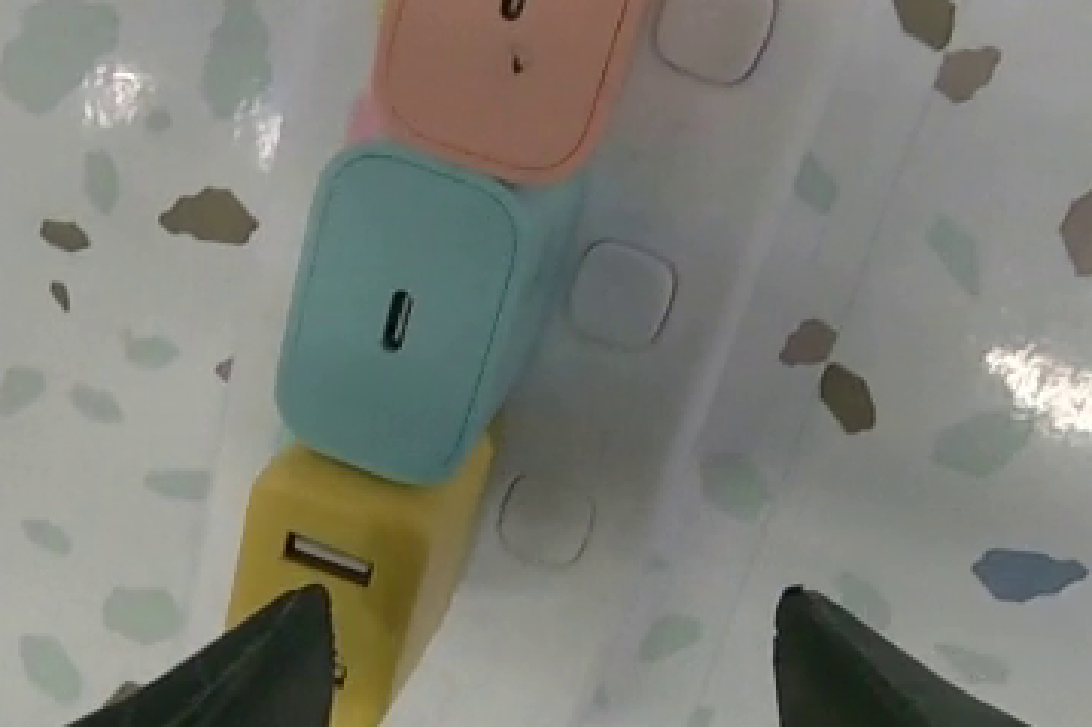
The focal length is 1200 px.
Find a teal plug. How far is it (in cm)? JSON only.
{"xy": [433, 263], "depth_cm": 14.9}
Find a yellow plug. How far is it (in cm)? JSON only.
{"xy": [333, 527], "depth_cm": 16.1}
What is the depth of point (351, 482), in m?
0.162
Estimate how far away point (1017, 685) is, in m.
0.232
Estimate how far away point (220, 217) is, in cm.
22.6
